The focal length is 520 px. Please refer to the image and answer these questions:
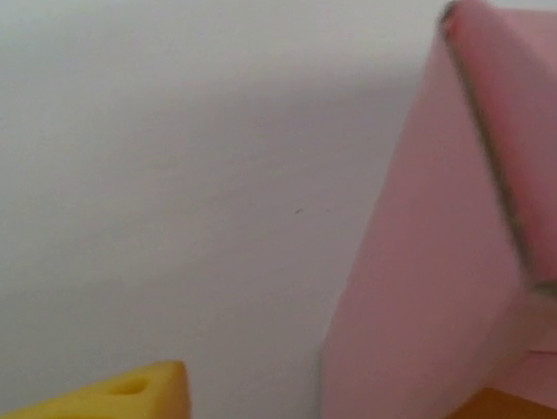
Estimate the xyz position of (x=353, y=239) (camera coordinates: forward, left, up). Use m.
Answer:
(0.153, -0.022, -0.009)

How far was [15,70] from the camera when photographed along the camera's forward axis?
163mm

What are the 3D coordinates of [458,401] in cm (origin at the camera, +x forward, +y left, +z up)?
(6.6, -2.3, -2.4)

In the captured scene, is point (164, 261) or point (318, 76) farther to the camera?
point (318, 76)

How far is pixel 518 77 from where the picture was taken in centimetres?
5.9

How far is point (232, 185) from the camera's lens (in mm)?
156

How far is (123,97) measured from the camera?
16.3cm

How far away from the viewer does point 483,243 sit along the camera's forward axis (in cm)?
5.7

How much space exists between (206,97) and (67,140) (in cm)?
4.4

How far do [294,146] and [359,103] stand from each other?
2.8 cm

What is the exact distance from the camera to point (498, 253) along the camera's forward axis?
54 millimetres

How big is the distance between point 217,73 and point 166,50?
0.019 meters

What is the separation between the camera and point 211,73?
17.0 centimetres

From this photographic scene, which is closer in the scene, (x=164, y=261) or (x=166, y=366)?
(x=166, y=366)

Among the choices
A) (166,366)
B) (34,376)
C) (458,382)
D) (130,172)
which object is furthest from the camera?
(130,172)

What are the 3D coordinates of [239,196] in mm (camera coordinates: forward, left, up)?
(155, 11, 4)

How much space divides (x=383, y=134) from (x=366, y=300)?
8.0cm

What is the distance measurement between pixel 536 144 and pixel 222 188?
11.0cm

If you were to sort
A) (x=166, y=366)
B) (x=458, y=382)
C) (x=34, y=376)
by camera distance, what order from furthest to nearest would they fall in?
(x=34, y=376) > (x=166, y=366) > (x=458, y=382)

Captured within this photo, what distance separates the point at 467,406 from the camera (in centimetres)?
7.3

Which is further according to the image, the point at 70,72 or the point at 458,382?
the point at 70,72

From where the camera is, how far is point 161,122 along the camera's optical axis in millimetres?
161
